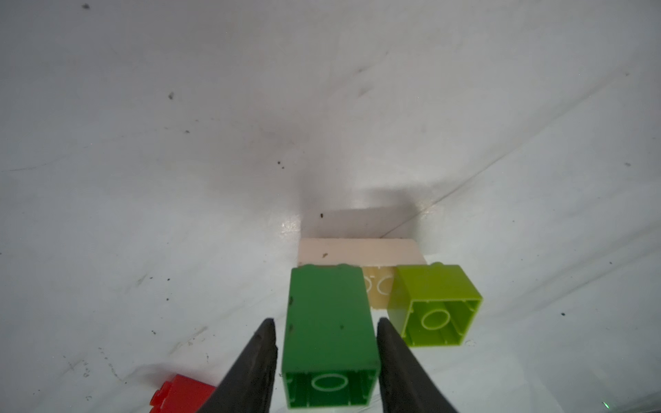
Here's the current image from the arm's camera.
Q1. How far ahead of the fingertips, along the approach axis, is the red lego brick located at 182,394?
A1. 3.4 centimeters or so.

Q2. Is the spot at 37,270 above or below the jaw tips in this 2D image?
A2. The spot at 37,270 appears above the jaw tips in the 2D image.

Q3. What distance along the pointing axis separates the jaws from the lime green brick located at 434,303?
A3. 0.9 centimeters along the approach axis.

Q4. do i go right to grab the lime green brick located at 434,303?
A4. yes

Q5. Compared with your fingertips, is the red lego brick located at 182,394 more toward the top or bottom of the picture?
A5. The red lego brick located at 182,394 is closer to the bottom edge than the fingertips.

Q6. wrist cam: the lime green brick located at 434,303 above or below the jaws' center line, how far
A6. Nudge it 0.5 centimeters up.

